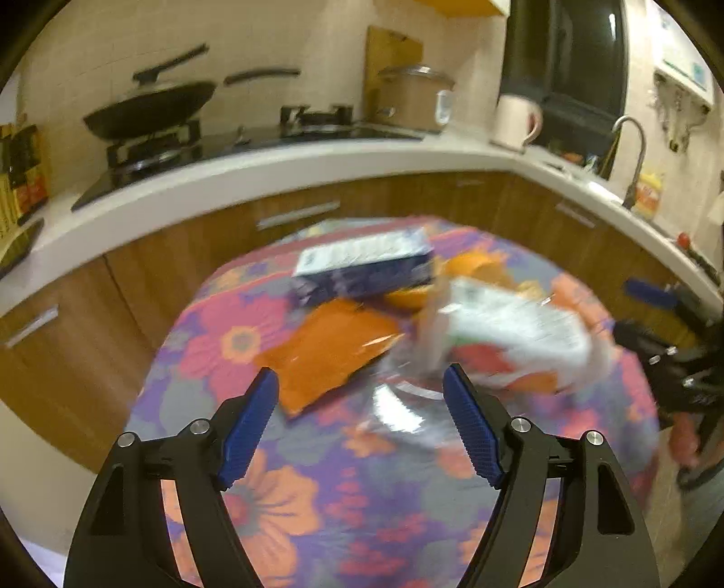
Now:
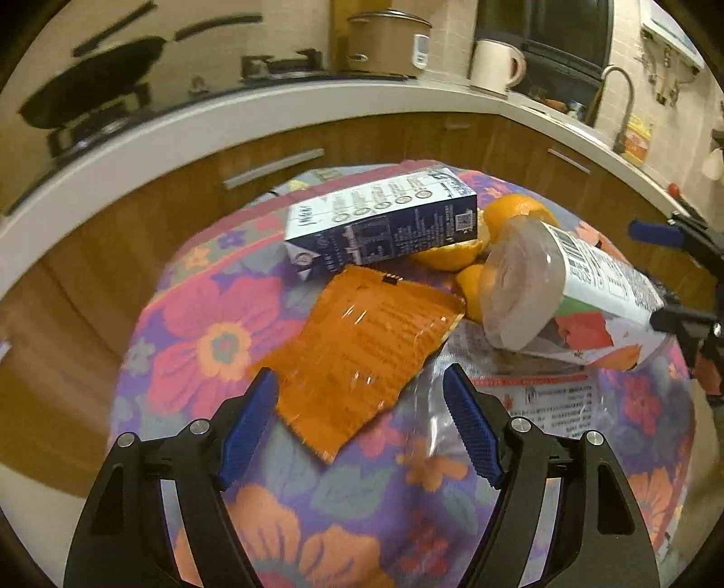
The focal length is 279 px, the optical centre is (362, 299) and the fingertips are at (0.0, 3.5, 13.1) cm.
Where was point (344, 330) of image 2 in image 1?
[320, 339]
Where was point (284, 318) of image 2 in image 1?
[285, 329]
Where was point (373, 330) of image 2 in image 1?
[338, 341]
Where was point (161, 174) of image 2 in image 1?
[205, 211]
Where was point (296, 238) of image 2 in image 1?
[301, 274]
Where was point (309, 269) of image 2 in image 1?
[308, 297]
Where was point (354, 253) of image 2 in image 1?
[340, 288]
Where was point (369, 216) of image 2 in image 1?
[351, 264]
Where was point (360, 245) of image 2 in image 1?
[346, 283]
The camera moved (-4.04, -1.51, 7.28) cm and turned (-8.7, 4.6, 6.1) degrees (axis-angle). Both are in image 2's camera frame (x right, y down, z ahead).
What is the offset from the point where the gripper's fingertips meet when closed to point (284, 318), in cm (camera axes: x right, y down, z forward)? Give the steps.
Match in image 1: (285, 329)
Lens distortion: small
Without the rotation = (285, 329) rotated by (8.7, -4.6, -6.1) degrees = (262, 296)
Shift in x = 262 - 284 = -22 px
Pixels from centre = 262 - 362 = -100 px
Depth = (focal length × move right - pixels from centre × move ahead) / shift = (279 × (-4.04) - (-100) × 7.28) / (-22) = (-1127.16 - (-728)) / (-22) = -399.16 / (-22) = 18.1 cm
Right of the camera = (x - centre x) × depth / focal length = (284 - 362) × 18.1 / 279 = -5.1 cm
Down from the camera = (y - centre y) × depth / focal length = (318 - 299) × 18.1 / 279 = 1.2 cm
Offset = (right, down, depth) - fingertips = (-5.1, 1.2, 18.1) - (0.0, 3.5, 13.1) = (-5.1, -2.3, 5.0) cm
If I closed now, would that point be between the fingertips? no
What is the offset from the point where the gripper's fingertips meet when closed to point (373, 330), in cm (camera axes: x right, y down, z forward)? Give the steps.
Match in image 1: (338, 341)
Lens distortion: small
Without the rotation = (338, 341) rotated by (8.7, -4.6, -6.1) degrees = (318, 302)
Shift in x = 318 - 373 = -55 px
Pixels from centre = 318 - 362 = -44 px
Depth = (focal length × move right - pixels from centre × move ahead) / shift = (279 × (-4.04) - (-44) × 7.28) / (-55) = (-1127.16 - (-320.32)) / (-55) = -806.84 / (-55) = 14.7 cm
Right of the camera = (x - centre x) × depth / focal length = (373 - 362) × 14.7 / 279 = 0.6 cm
Down from the camera = (y - centre y) × depth / focal length = (330 - 299) × 14.7 / 279 = 1.6 cm
Offset = (right, down, depth) - fingertips = (0.6, 1.6, 14.7) - (0.0, 3.5, 13.1) = (0.6, -1.9, 1.6) cm
If I closed now, would that point be between the fingertips? no
